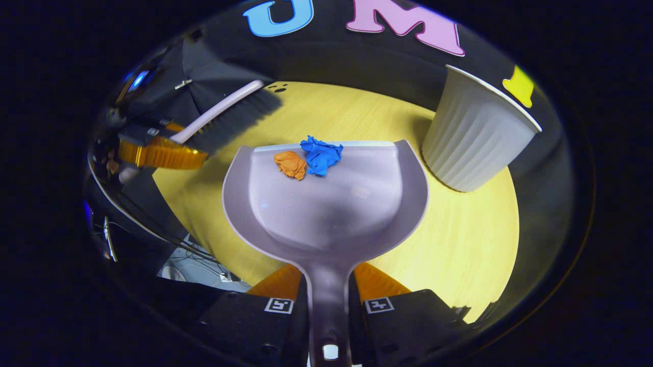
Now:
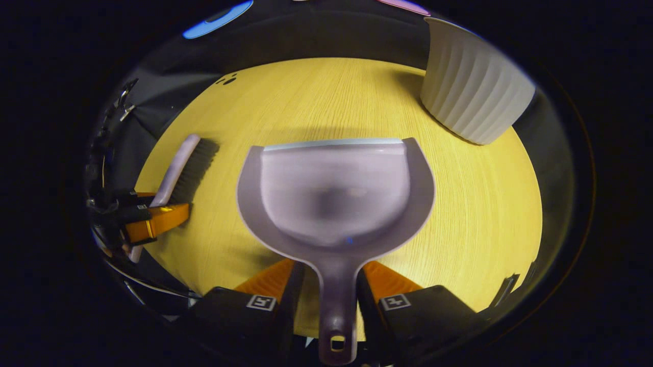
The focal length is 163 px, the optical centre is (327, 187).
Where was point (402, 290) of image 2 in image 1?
on the gripper
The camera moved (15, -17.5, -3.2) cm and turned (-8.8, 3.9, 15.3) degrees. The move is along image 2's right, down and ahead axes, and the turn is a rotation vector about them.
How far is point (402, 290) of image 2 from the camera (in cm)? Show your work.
Match in image 1: it moves with the camera, so can't triangulate
Depth by eye ≈ 7.0 cm
